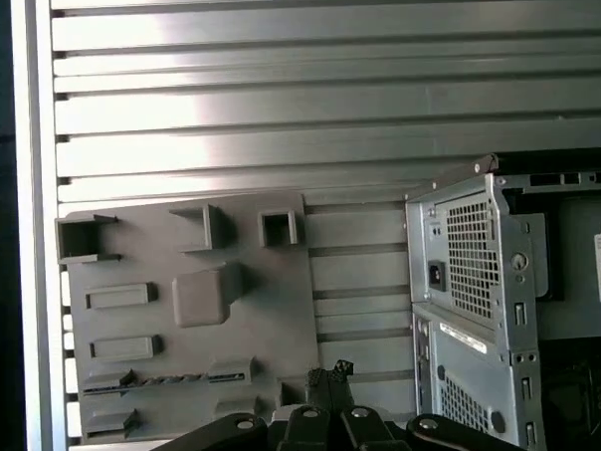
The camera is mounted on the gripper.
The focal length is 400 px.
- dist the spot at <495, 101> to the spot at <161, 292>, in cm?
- 35.9 cm
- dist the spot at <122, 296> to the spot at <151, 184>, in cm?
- 10.4 cm
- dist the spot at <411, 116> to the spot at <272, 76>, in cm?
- 13.7 cm
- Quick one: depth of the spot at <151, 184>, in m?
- 0.365 m
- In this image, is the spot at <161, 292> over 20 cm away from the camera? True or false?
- true
